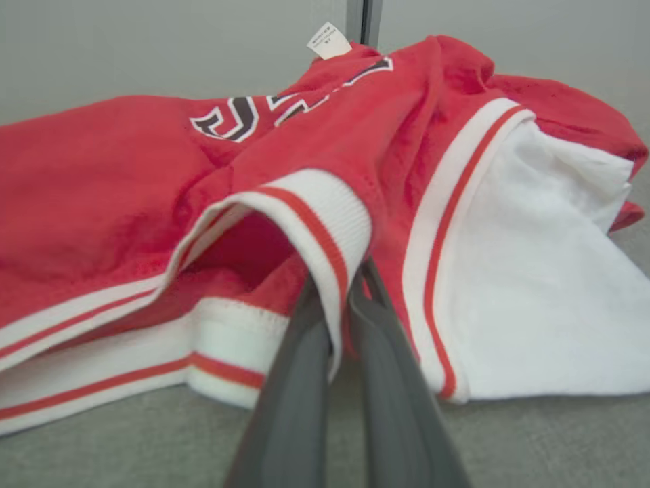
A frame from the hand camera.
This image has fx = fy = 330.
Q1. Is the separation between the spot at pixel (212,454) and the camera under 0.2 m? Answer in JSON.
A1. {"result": true}

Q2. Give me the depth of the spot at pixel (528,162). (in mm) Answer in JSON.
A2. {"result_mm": 147}

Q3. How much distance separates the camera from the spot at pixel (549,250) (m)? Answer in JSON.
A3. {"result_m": 0.134}

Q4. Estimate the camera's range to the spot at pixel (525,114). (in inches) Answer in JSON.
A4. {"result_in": 5.7}

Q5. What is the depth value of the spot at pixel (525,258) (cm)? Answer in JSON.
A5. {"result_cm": 13.2}

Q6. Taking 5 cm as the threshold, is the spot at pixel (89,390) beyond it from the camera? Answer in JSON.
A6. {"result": true}

